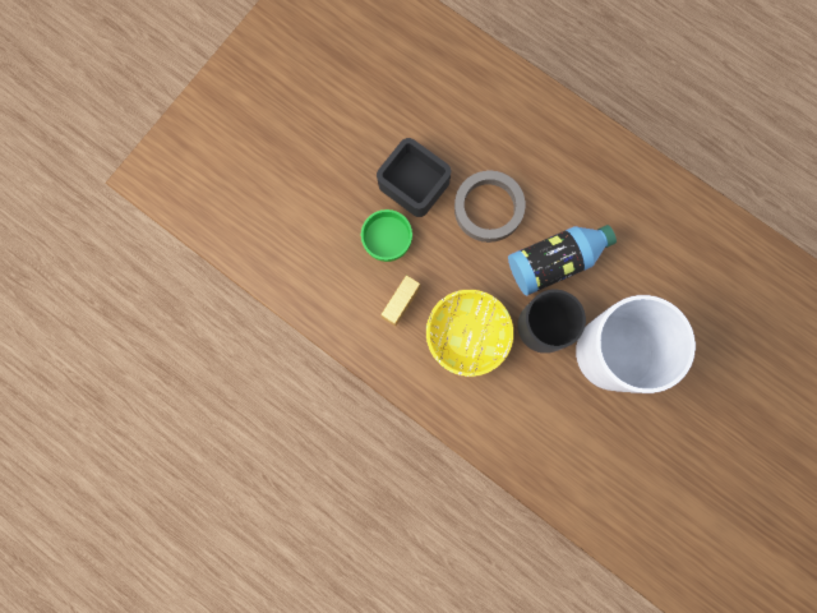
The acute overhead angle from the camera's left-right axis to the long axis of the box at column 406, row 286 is 58°.
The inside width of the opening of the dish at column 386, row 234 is 68 millimeters.
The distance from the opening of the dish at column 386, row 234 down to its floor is 22 millimeters.
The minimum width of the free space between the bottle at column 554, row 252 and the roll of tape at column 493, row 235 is 31 millimeters.
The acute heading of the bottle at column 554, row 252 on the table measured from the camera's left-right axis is 24°.
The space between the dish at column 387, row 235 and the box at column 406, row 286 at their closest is 32 millimeters.
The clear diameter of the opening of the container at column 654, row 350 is 112 millimeters.
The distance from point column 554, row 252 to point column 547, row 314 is 100 millimeters.
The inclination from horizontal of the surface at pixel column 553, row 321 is 0°.
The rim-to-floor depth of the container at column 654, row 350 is 134 millimeters.
